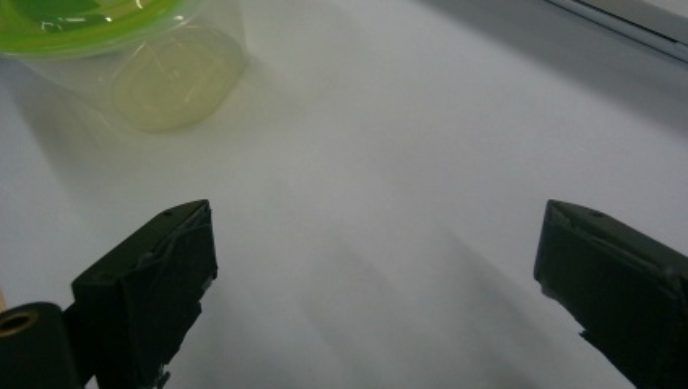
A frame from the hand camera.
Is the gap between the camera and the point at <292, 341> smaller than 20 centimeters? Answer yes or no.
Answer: yes
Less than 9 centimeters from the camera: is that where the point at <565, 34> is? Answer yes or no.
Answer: no
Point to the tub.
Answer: <163, 80>
